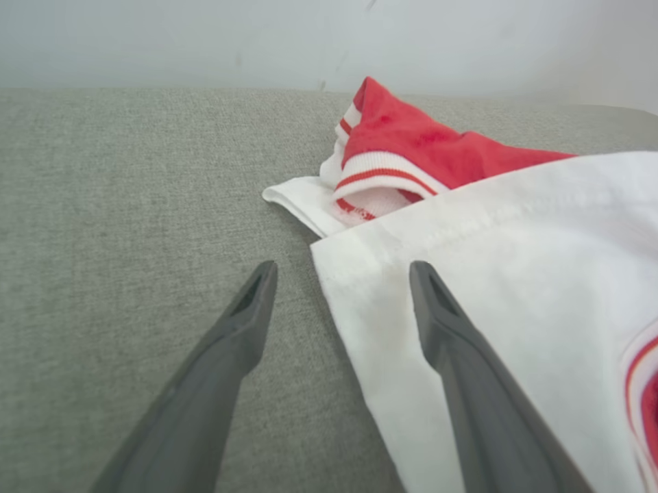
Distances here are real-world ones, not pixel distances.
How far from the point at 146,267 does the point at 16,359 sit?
0.041 meters

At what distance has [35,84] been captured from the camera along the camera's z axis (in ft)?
0.819

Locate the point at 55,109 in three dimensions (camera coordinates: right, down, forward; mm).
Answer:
(-128, -64, 153)

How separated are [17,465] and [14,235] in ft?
0.233

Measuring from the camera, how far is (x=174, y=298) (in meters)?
0.108

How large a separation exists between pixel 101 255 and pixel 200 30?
0.229m

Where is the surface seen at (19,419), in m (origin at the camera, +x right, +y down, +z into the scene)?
(-0.078, 0.044, 0.083)

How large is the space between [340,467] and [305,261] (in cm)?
6.6

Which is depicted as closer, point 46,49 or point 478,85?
point 46,49

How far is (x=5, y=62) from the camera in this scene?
0.754ft

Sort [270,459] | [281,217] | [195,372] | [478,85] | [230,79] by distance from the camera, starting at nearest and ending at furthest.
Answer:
[195,372]
[270,459]
[281,217]
[230,79]
[478,85]

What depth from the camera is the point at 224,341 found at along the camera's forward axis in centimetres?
7.6

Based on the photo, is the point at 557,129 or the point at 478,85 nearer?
the point at 557,129

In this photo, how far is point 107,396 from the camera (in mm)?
90

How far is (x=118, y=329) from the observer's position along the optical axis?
99mm

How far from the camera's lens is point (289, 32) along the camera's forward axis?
28.2cm

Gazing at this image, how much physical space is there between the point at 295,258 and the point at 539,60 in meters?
0.466

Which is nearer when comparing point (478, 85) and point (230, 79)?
point (230, 79)

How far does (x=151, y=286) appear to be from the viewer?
0.108m

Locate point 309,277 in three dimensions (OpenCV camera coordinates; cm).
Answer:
(-0.7, 1.1, 12.3)

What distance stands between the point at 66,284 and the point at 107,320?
0.062 ft

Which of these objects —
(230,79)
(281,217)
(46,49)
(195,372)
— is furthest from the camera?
(230,79)

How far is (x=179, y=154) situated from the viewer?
0.147 m
